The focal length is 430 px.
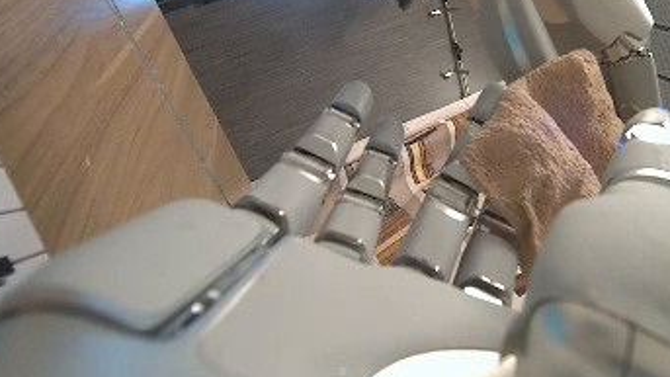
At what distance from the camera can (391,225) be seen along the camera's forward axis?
95.1 centimetres

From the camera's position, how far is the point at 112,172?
1.201ft

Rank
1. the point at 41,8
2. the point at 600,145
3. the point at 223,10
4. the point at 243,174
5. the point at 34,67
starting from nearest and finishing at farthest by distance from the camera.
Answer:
the point at 600,145 → the point at 34,67 → the point at 41,8 → the point at 243,174 → the point at 223,10

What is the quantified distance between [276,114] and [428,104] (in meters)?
0.738

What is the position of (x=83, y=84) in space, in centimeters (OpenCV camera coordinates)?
(-18.0, -7.3, 38.4)

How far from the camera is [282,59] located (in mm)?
1984

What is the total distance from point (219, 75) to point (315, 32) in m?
0.426

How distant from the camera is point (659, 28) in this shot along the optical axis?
1486 mm

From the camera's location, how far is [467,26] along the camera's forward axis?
2.037m

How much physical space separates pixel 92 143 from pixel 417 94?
6.318ft

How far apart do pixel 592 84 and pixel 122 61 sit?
0.448 metres

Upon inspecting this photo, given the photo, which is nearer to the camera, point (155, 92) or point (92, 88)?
point (92, 88)

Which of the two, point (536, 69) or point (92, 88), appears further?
point (92, 88)

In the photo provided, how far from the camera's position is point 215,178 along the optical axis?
0.643 metres

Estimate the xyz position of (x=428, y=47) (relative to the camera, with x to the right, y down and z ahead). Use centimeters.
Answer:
(46.1, -63.8, 206.3)

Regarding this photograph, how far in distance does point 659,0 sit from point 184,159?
1.818 metres

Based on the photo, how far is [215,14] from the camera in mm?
1884

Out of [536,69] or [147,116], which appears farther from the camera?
[147,116]

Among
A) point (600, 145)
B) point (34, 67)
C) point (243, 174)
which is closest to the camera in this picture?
point (600, 145)

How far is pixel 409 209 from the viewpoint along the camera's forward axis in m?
0.970

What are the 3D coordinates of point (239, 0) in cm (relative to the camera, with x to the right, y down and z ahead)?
(-35.9, -70.0, 187.8)

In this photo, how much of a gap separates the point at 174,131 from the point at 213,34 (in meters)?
1.480

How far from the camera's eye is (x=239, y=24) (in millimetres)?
1909
